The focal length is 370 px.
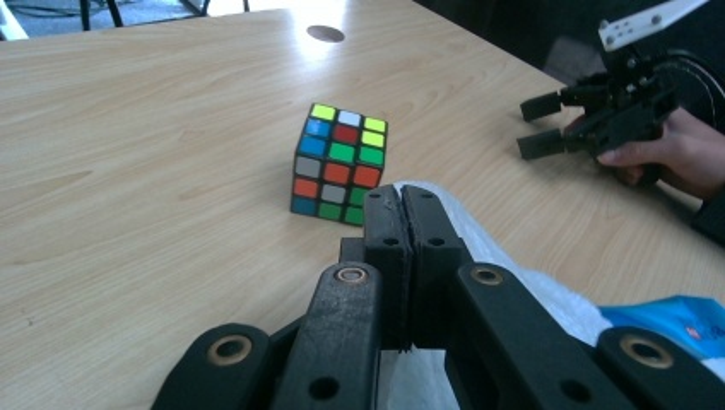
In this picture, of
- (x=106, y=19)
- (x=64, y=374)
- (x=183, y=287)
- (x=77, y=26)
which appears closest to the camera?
(x=64, y=374)

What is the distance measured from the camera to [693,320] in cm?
18.6

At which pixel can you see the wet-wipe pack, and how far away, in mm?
[676, 316], 184 mm

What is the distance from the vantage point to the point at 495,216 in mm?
310

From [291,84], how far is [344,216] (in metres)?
0.187

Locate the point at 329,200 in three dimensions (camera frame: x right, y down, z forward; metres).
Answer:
(-0.023, -0.003, 0.252)

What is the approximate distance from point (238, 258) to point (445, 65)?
387mm

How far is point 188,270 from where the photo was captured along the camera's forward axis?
8.60 inches

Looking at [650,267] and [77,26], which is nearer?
[650,267]

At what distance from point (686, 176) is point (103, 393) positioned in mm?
469

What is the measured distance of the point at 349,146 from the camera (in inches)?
9.40

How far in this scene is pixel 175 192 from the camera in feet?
0.838

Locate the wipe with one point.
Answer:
(488, 248)

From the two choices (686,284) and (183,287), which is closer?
(183,287)

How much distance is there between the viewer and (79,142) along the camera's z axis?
0.267 metres

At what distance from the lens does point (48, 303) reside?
0.190m

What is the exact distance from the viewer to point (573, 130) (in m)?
0.342

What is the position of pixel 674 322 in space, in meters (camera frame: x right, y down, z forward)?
(0.153, 0.057, 0.181)

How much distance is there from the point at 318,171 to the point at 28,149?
0.204 m
